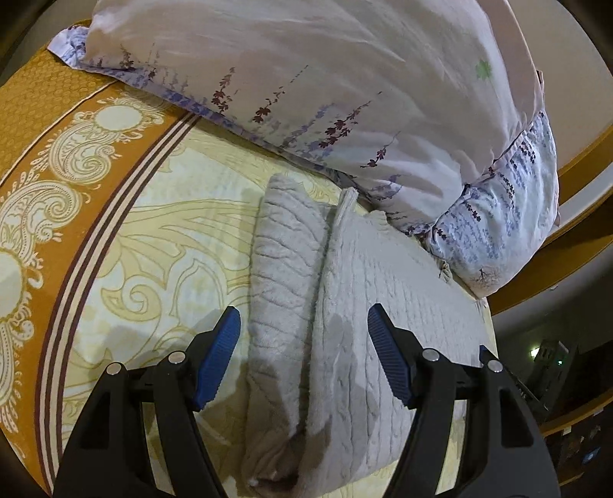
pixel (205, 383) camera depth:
2.6 inches
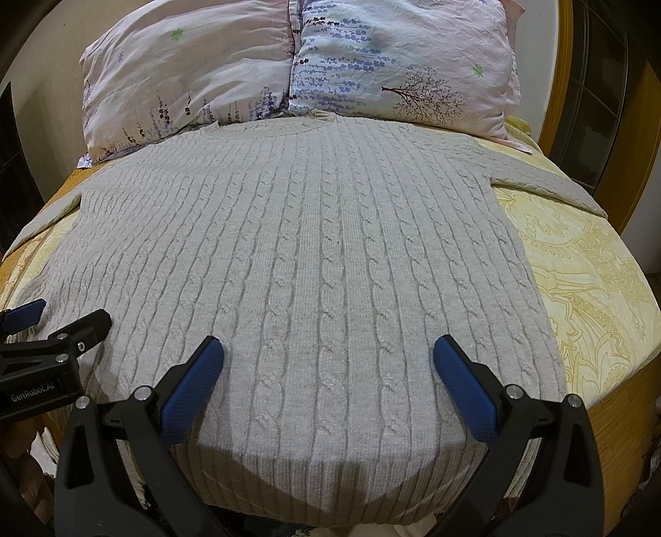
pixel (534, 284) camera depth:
4.7 inches
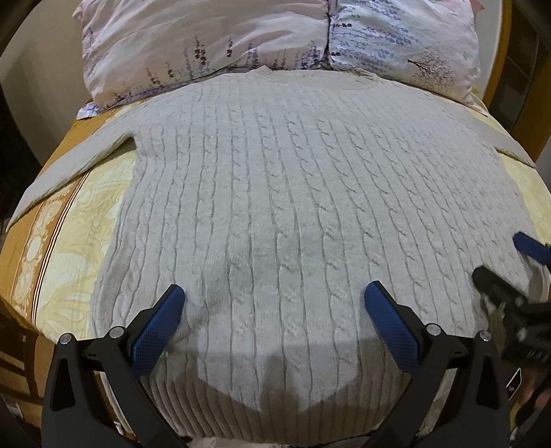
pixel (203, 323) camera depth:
4.2 inches
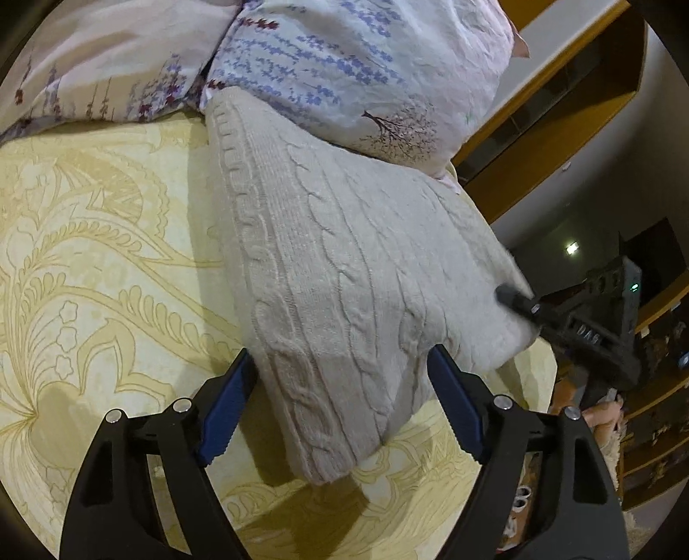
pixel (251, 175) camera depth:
4.6 inches
